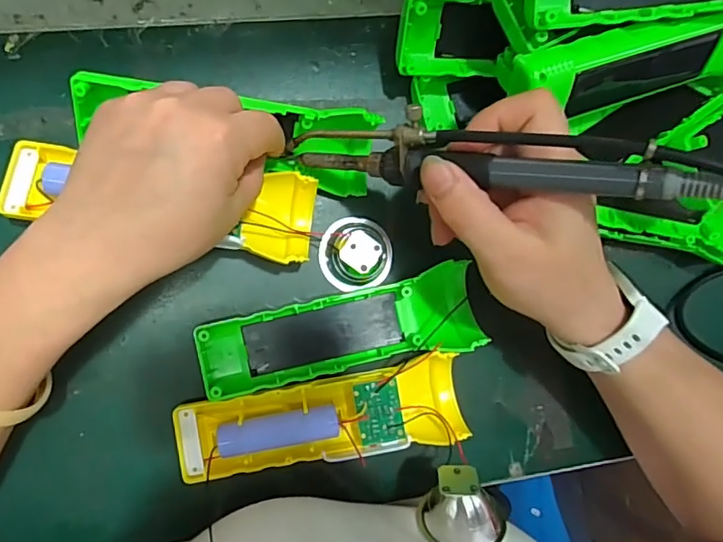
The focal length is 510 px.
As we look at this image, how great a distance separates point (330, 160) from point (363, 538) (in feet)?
0.644

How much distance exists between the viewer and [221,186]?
0.707ft

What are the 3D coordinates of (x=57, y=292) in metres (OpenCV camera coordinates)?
(-0.120, 0.008, 0.194)

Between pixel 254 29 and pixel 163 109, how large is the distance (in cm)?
12.5

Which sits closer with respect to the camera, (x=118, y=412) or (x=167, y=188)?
(x=167, y=188)

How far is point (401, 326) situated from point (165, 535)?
18.2 cm

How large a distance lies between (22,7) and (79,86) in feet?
0.247

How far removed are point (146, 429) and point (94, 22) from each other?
0.237m

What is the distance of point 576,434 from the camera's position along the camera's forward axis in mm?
347

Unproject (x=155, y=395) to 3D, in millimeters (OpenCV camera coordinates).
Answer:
(-120, 72, 292)

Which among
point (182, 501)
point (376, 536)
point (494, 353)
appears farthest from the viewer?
point (494, 353)

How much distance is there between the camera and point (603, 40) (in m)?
0.260

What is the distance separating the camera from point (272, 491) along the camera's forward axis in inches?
12.65

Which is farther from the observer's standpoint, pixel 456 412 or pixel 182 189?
pixel 456 412

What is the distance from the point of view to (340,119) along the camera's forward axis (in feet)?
0.906

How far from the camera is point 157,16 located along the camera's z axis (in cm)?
28.8

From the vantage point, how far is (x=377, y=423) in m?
0.294

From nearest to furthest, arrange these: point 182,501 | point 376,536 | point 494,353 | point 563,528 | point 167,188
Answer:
1. point 167,188
2. point 376,536
3. point 182,501
4. point 494,353
5. point 563,528

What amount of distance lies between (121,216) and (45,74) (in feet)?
0.468

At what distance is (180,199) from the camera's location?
20.6 cm

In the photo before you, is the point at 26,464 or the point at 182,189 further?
the point at 26,464

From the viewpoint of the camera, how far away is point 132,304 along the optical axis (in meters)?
0.287

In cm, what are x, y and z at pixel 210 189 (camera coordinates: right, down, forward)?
(-6.4, -3.4, 21.1)
